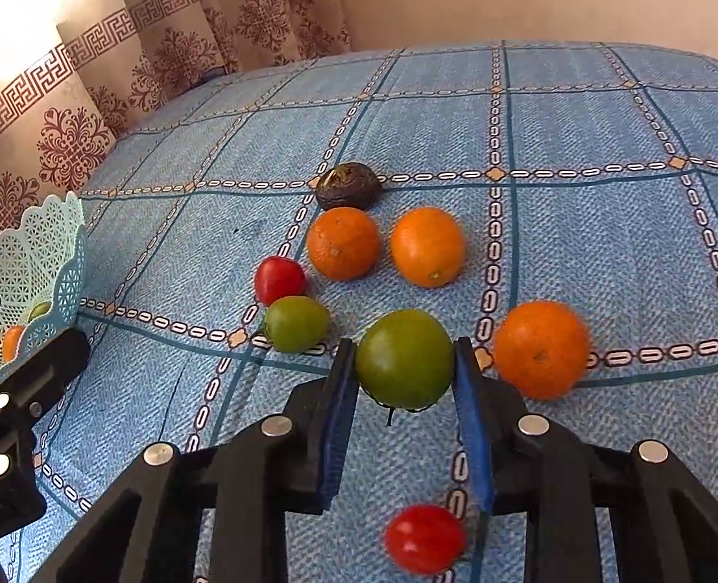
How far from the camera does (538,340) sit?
0.134 meters

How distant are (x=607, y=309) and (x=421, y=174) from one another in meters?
0.150

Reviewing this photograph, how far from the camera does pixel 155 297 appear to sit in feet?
0.806

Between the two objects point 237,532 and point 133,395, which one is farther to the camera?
point 133,395

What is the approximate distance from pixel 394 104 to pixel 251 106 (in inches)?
6.72

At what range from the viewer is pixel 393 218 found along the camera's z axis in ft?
0.786

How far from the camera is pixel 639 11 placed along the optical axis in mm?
624

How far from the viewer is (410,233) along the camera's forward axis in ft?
0.618

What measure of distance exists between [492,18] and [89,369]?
1.090 m

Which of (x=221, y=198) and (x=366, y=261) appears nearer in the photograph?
(x=366, y=261)

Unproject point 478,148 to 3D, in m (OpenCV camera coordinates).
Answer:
(0.082, -0.098, 0.254)

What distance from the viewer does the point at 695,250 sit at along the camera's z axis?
6.12 inches

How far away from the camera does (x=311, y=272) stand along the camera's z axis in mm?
229

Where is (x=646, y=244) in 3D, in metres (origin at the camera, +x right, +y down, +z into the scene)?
(0.150, -0.021, 0.169)

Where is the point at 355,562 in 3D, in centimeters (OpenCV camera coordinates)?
(-0.5, 10.6, 13.0)

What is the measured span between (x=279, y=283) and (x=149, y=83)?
52.0 cm

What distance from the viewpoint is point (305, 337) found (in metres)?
0.184

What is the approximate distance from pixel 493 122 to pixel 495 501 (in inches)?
10.81

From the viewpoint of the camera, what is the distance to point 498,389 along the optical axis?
89mm

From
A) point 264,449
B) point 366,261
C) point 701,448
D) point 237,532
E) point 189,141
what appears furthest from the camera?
point 189,141

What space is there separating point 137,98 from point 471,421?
0.642 m

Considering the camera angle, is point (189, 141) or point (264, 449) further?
point (189, 141)

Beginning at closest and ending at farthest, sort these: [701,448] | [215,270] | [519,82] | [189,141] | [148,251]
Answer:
[701,448] → [215,270] → [148,251] → [519,82] → [189,141]
